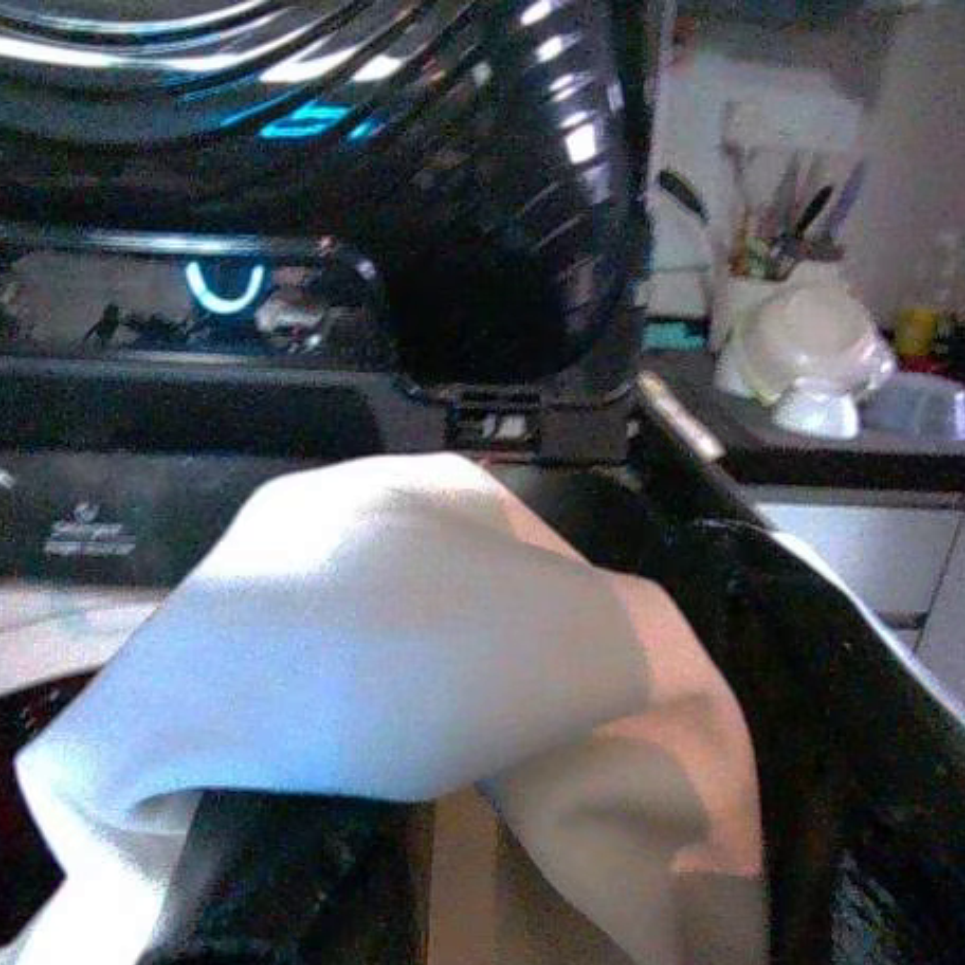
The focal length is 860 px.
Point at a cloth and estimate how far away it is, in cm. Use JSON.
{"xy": [390, 635], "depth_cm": 6.1}
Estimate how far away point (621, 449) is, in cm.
40.8
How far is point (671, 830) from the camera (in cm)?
6.5
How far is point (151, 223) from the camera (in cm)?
35.3
